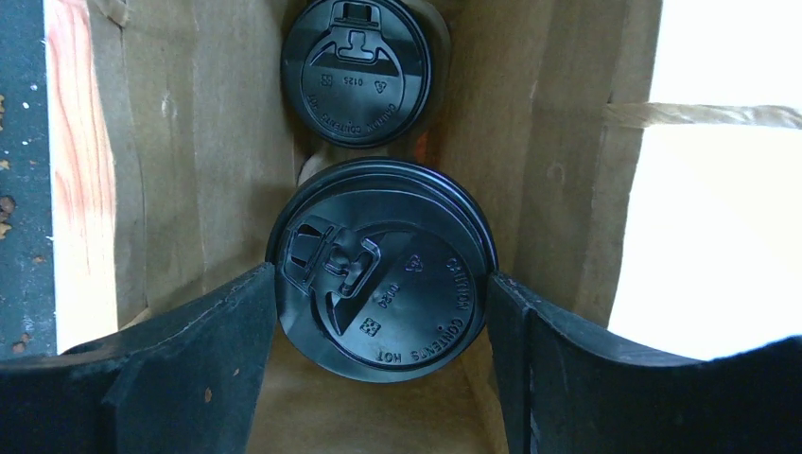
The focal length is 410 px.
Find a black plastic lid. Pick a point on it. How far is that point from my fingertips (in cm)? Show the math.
Where the fingertips would meet: at (380, 274), depth ~ 14.9 cm
Black plastic lid: at (382, 250), depth ~ 14.1 cm
Ahead = object depth - fingertip depth = 14.1 - 14.9 = -0.8 cm
Right of the fingertips ~ 0.1 cm
Down from the fingertips ~ -0.9 cm
Distance = sqrt(ahead**2 + right**2 + down**2) = sqrt((-0.8)**2 + 0.1**2 + (-0.9)**2) = 1.2 cm
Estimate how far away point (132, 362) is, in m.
0.068
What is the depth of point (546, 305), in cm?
10.2
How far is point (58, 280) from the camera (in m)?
0.254
